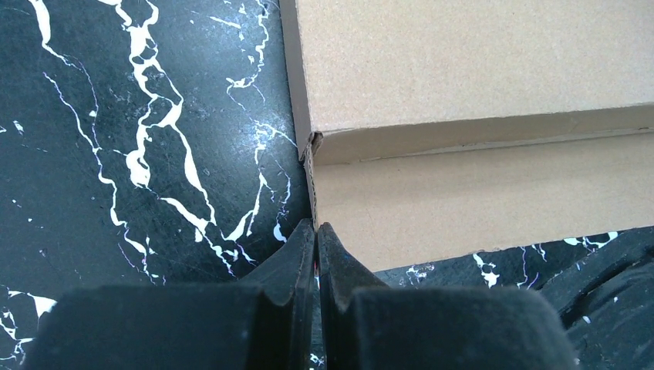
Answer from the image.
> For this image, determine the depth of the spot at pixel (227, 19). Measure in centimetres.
~19.2 centimetres
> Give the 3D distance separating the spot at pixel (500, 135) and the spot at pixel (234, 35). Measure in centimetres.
~16.4 centimetres
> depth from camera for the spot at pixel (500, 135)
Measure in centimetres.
~18.9 centimetres
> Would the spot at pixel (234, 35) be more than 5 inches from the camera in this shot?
yes
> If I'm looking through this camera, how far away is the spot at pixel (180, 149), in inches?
~7.4 inches
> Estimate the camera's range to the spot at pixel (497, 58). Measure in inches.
~6.7 inches
